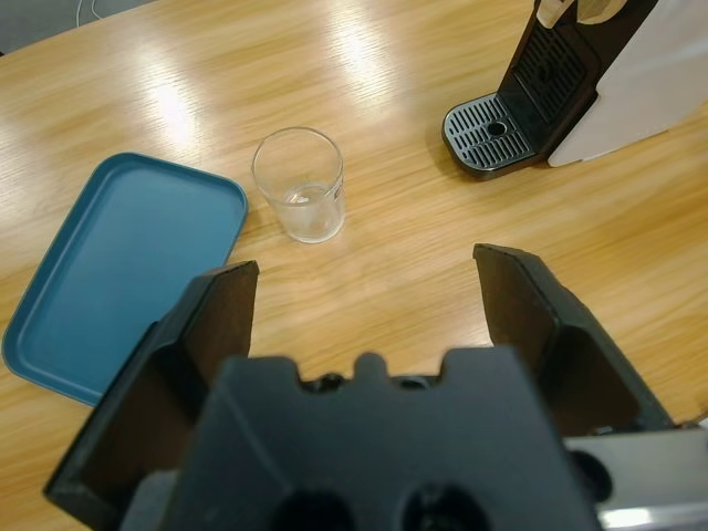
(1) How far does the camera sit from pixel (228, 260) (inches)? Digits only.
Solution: 12.9
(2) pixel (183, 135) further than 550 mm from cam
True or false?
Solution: False.
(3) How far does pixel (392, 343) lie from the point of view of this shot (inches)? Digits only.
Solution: 12.1
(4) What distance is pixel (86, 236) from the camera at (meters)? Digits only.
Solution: 0.332
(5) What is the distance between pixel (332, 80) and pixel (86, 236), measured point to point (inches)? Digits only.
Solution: 12.4
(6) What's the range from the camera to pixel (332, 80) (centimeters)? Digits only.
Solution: 38.4
